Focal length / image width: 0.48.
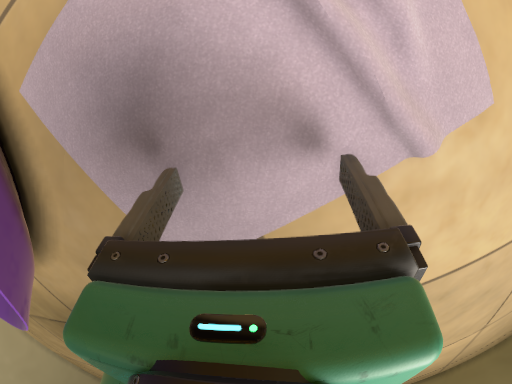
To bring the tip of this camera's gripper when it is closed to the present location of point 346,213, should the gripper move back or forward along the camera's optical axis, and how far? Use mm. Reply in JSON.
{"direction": "forward", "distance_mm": 52}

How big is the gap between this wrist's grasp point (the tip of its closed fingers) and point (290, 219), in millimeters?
74

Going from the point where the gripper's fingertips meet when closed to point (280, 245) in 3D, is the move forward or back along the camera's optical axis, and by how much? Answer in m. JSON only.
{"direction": "back", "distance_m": 0.088}

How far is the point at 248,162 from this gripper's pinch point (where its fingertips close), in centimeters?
2.9

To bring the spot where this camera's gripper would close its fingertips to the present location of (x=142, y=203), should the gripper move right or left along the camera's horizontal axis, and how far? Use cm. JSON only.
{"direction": "left", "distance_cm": 6.5}

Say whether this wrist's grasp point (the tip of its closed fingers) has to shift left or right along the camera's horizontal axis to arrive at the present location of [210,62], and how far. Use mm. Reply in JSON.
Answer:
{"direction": "left", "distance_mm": 32}

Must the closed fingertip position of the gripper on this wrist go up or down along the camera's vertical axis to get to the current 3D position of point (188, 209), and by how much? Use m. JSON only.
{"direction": "down", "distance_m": 0.029}

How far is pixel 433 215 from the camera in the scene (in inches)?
8.41

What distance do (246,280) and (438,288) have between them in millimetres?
393

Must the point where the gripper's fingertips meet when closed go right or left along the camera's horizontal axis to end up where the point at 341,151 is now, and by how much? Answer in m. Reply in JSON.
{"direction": "right", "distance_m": 0.065}

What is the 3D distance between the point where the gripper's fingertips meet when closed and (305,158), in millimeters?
45

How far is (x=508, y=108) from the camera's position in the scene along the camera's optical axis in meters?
0.14

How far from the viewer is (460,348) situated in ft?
1.84

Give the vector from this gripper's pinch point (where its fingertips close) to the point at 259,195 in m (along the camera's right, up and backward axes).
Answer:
(0.002, -0.016, -0.043)

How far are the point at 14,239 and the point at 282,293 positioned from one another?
0.28 metres

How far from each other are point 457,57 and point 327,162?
14.5cm

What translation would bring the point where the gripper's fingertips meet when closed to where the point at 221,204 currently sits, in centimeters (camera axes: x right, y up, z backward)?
(-3.2, -2.4, -5.0)

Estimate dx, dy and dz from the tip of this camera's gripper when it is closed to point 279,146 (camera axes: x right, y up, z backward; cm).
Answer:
(1.7, 2.1, -1.8)

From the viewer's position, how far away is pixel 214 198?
0.21m

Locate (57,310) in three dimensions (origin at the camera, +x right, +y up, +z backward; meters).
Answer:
(-0.524, -0.313, -0.444)
